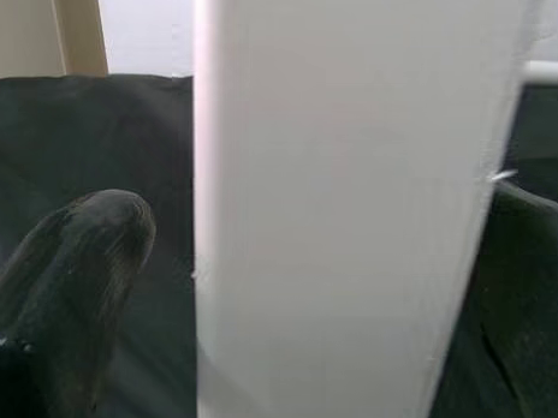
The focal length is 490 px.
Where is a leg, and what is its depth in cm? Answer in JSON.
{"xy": [344, 172], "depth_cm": 6.6}
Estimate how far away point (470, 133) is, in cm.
6.3
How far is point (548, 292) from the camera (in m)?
0.067
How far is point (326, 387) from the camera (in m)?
0.081
